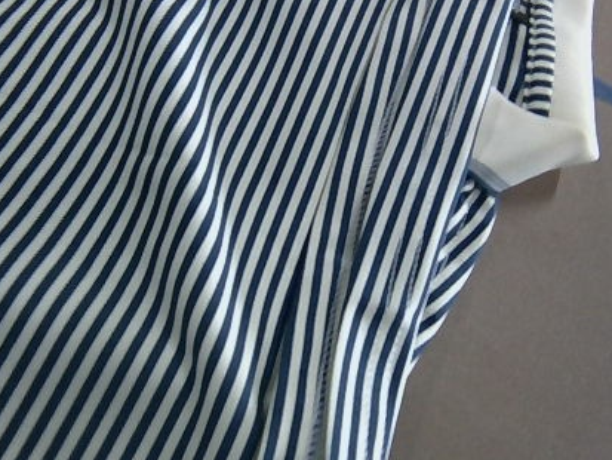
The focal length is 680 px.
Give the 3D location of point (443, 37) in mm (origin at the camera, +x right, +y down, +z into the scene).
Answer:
(54, -75, 273)

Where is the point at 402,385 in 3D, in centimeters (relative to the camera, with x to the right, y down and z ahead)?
(3.0, 4.8, 21.3)

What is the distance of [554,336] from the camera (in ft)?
0.811

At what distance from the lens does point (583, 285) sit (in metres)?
0.260

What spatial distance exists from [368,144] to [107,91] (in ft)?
0.310

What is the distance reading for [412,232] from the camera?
0.754ft

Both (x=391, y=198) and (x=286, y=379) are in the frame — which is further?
(x=391, y=198)

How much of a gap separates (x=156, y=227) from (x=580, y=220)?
164mm

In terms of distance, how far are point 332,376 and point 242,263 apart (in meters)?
0.046

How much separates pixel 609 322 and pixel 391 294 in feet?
0.303

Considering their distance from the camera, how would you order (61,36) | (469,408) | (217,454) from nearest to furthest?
(217,454) < (469,408) < (61,36)

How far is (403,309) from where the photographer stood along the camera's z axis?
0.717 ft

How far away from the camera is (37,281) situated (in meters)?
0.205

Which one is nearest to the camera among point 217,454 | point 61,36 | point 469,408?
point 217,454

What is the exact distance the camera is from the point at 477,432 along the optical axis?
22.4 centimetres

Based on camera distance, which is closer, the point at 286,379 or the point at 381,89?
the point at 286,379

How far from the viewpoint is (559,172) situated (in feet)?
0.923

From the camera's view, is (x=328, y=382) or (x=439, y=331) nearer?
(x=328, y=382)

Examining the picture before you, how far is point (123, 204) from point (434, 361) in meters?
0.116

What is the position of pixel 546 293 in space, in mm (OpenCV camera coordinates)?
(87, 23, 254)

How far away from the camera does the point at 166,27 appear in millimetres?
245

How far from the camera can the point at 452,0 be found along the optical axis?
0.284 metres

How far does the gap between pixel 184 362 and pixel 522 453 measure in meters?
0.114
